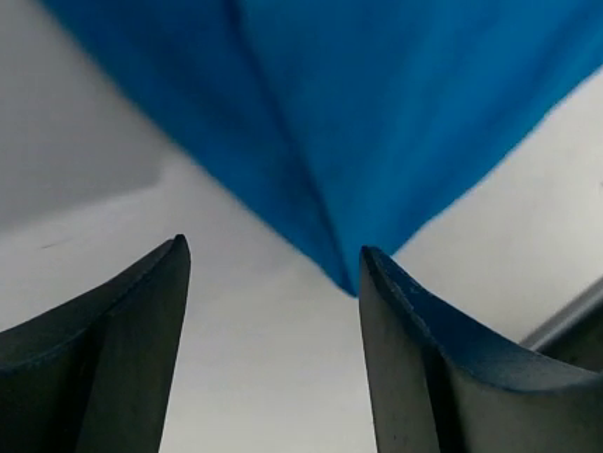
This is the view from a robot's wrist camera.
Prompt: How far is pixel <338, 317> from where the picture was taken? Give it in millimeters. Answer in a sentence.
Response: Pixel <338, 317> is at a depth of 249mm.

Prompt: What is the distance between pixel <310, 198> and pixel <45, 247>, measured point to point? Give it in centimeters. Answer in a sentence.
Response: The estimated distance from pixel <45, 247> to pixel <310, 198> is 9.0cm.

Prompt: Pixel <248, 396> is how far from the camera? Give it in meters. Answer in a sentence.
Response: The estimated depth of pixel <248, 396> from the camera is 0.251m.

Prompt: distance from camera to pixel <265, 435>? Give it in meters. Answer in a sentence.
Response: The z-distance from the camera to pixel <265, 435> is 0.274m.

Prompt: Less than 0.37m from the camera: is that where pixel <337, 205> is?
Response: yes

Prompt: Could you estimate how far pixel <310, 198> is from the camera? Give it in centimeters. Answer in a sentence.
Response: Pixel <310, 198> appears at a camera distance of 20.1cm.

